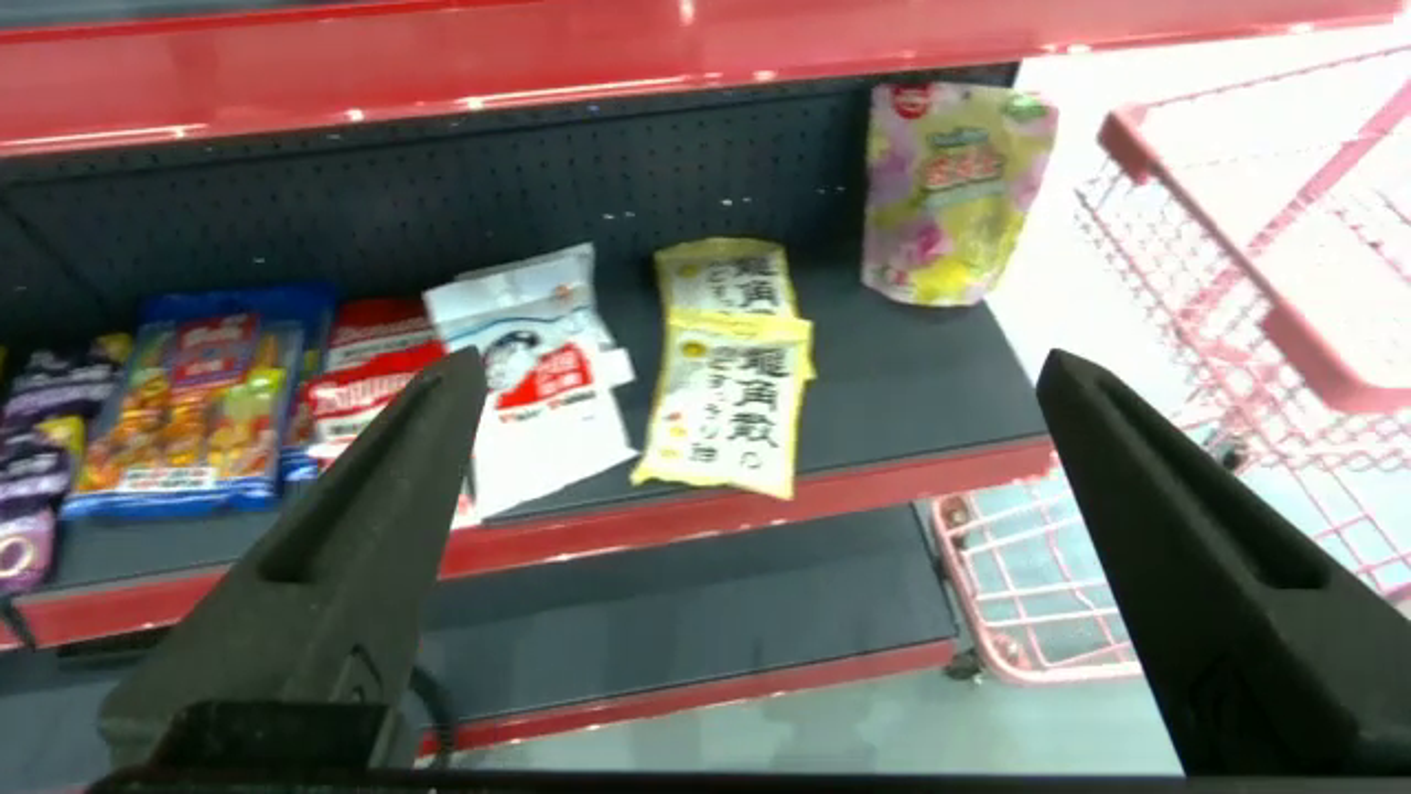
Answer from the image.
Operator: Measured side to side, is the pale green bag larger than 20 cm? Reply YES or NO.
Robot: NO
Operator: From the camera, how far is the pale green bag? No need to be exact.
Robot: about 67 cm
